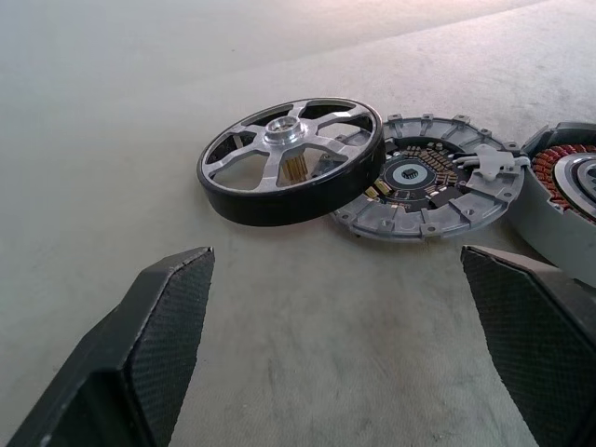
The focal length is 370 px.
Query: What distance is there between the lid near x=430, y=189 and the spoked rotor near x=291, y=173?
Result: approximately 6.3 cm
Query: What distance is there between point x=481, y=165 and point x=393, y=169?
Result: approximately 3.9 cm
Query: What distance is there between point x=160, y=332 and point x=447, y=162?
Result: approximately 15.1 cm
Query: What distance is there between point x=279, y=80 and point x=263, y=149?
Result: approximately 14.2 cm
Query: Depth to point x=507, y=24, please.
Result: approximately 38.3 cm
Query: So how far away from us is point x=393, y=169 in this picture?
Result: approximately 18.0 cm
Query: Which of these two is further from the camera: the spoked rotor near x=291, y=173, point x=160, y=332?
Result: the spoked rotor near x=291, y=173
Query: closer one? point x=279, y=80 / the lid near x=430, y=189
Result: the lid near x=430, y=189
